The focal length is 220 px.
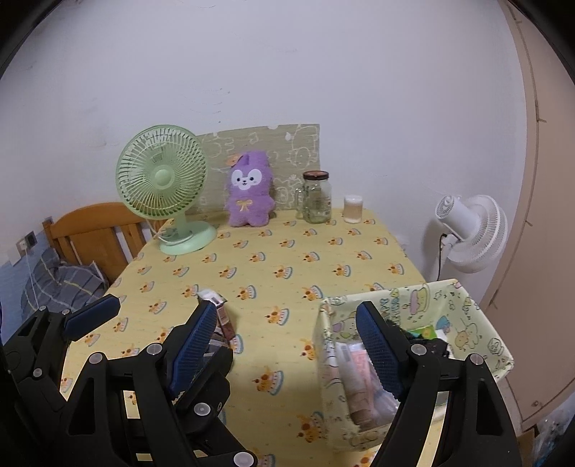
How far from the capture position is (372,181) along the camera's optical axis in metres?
0.67

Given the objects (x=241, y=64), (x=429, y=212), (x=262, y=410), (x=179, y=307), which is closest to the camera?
(x=262, y=410)

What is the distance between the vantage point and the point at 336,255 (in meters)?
0.47

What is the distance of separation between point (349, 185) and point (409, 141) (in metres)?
0.27

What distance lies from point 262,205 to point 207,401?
1.845 feet

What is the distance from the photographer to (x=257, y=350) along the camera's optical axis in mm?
286

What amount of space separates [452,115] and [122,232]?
1.37 metres

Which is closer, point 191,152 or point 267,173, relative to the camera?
point 191,152

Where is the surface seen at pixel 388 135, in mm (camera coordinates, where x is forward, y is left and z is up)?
(590, -328, 355)

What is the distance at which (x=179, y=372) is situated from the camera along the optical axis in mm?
66

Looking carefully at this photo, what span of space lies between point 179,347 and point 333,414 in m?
0.13

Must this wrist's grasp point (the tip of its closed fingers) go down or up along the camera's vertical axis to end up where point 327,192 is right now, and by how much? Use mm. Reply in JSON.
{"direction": "up", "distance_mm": 185}

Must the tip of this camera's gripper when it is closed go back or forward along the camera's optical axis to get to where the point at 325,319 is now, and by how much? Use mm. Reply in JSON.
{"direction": "forward", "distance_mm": 76}

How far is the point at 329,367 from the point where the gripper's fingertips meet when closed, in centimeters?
7.9

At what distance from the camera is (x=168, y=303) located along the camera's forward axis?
370mm

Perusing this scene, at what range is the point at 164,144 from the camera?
1.224 ft

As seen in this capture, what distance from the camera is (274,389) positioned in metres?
0.23

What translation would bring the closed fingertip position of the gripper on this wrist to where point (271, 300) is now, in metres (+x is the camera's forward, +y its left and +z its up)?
(0.243, 0.025, -0.057)

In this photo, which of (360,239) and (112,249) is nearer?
(360,239)

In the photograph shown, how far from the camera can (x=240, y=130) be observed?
59.6cm

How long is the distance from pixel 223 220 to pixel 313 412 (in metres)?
0.60

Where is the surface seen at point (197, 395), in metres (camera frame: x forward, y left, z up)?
(0.075, 0.038, -0.065)

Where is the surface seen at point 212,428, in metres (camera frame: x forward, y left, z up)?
(0.063, 0.030, -0.073)

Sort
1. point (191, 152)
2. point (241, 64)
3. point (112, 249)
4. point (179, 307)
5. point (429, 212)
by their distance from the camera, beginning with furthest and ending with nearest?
point (112, 249), point (429, 212), point (241, 64), point (191, 152), point (179, 307)

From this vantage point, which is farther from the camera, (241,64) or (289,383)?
(241,64)

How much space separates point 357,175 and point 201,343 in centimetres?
68.9

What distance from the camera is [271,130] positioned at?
1.967 ft
